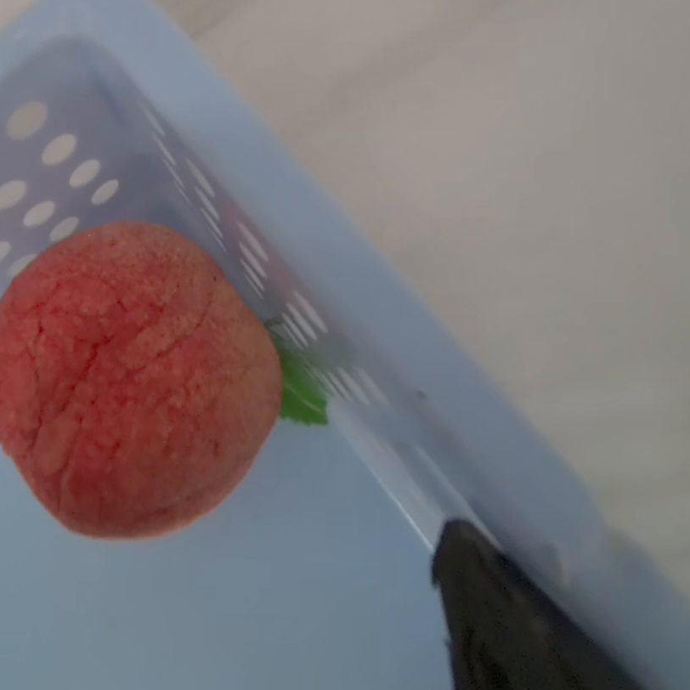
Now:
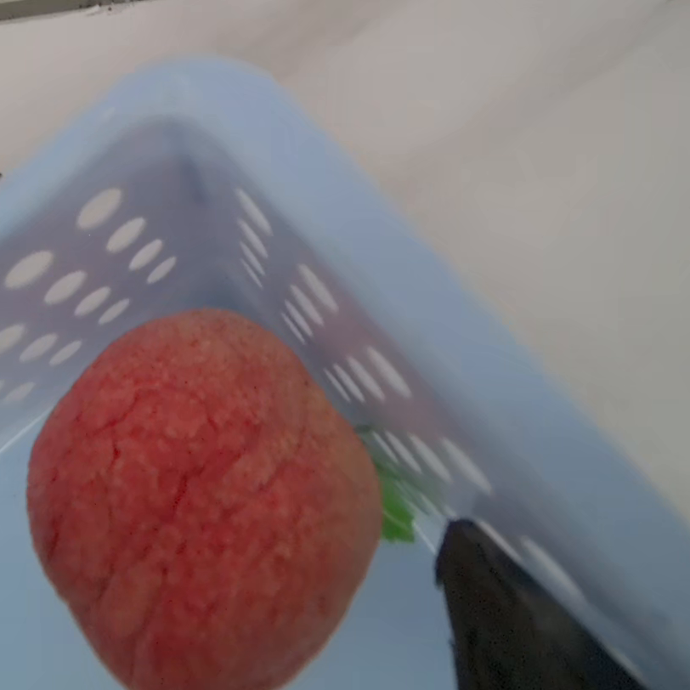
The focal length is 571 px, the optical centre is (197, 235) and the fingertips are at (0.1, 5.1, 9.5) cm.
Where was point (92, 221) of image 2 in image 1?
[22, 133]
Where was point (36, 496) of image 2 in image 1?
out of view
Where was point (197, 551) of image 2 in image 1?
[105, 402]
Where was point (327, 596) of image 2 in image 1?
[219, 442]
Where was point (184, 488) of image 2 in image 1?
[95, 354]
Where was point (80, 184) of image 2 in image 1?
[2, 96]
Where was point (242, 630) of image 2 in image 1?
[142, 462]
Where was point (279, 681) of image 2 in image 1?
[184, 512]
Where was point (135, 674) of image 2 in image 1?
[61, 503]
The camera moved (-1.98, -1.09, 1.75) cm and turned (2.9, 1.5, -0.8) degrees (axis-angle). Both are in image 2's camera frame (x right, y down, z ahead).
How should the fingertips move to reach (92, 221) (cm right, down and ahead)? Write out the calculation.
In image 1: (22, 133)
Lens distortion: small
Without the rotation = (22, 133) rotated by (-2.9, -1.5, 0.8) degrees = (8, 159)
Disparity in x = 8 - 92 = -84 px
Pixels from centre = 8 - 197 = -189 px
Depth = (focal length · move right - pixels from centre · move ahead) / disparity = (571 · (-1.98) - (-189) · 1.75) / (-84) = (-1130.58 - (-330.75)) / (-84) = -799.83 / (-84) = 9.5 cm
Right of the camera = (x - centre x) · depth / focal length = (92 - 197) · 9.5 / 571 = -1.7 cm
Down from the camera = (y - centre y) · depth / focal length = (221 - 235) · 9.5 / 571 = -0.2 cm
From the fingertips = (right, down, depth) - fingertips = (-1.7, -0.2, 9.5) - (0.1, 5.1, 9.5) = (-1.8, -5.3, 0.0) cm
Would closing now pinch that exact spot? no
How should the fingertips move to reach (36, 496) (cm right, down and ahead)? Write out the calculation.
In image 1: out of view, so can't triangulate
Estimated depth ≈ 9.5 cm
Right of the camera ≈ -2.7 cm
Down from the camera ≈ 4.0 cm
From the fingertips = (right, down, depth) - fingertips = (-2.7, 4.0, 9.5) - (0.1, 5.1, 9.5) = (-2.8, -1.1, 0.0) cm
Would closing now pinch that exact spot? maybe
